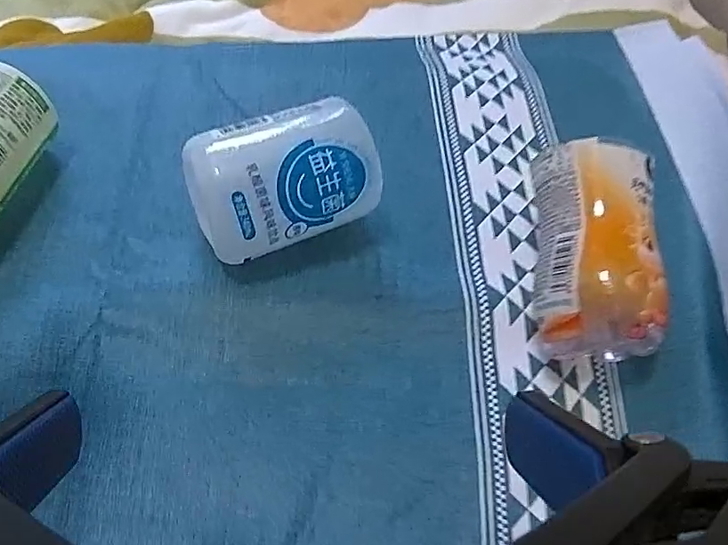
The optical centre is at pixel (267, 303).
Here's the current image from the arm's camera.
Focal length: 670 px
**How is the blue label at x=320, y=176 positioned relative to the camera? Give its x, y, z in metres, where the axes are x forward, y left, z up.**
(0.277, -0.015, 0.026)

